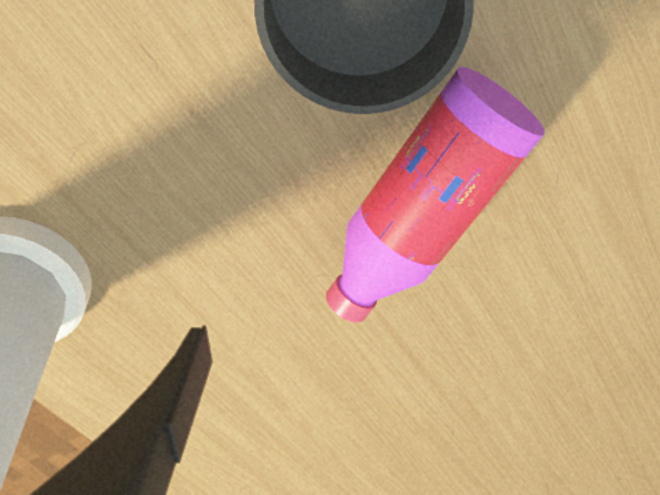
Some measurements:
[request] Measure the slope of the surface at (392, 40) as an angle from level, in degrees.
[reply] 0
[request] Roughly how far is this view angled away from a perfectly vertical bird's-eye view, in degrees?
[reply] 36
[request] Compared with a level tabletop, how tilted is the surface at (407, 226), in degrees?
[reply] 25
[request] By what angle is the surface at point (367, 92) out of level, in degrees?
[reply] 88
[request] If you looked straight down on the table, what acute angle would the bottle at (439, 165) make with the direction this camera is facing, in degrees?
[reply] 33
